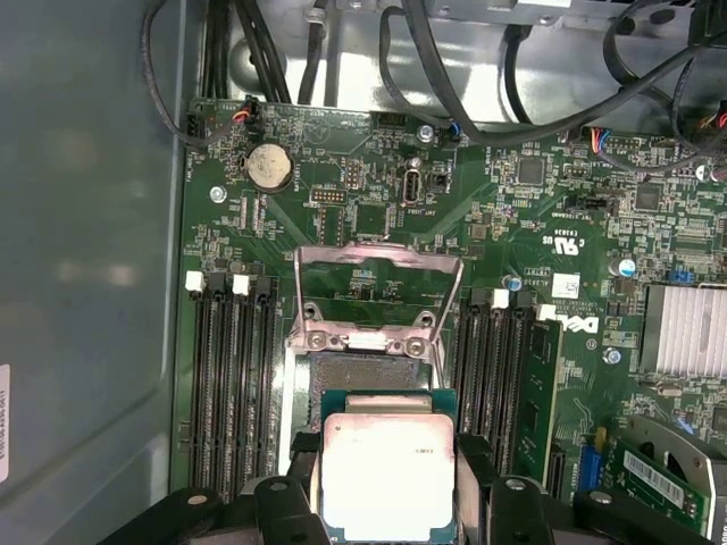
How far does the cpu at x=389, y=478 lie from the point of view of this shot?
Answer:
Depth: 0.143 m.
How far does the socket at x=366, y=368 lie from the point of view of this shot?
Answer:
Depth: 0.216 m.
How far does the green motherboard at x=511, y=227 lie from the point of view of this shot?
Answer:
Depth: 0.217 m.
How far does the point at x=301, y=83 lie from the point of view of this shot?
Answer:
Depth: 0.223 m.
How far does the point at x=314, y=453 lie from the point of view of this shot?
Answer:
Depth: 0.134 m.
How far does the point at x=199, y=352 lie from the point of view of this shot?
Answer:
Depth: 0.214 m.
